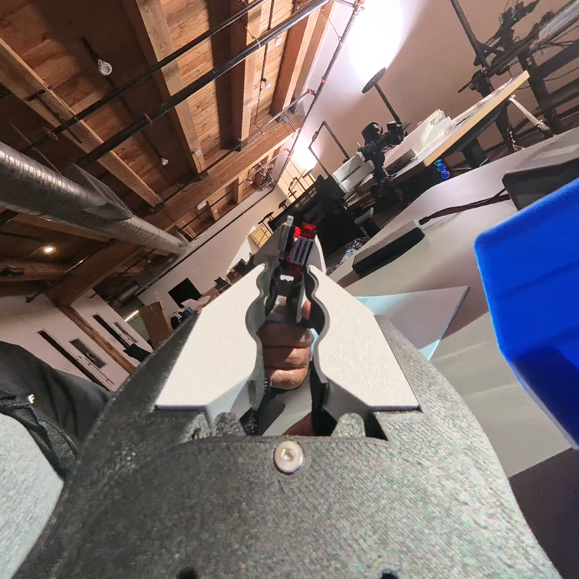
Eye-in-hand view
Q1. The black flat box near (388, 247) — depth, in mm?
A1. 416 millimeters

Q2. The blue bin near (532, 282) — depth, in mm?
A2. 94 millimeters

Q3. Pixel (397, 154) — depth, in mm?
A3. 1354 millimeters

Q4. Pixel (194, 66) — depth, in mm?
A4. 3280 millimeters

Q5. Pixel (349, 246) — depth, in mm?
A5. 1171 millimeters

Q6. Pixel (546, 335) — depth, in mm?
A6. 99 millimeters

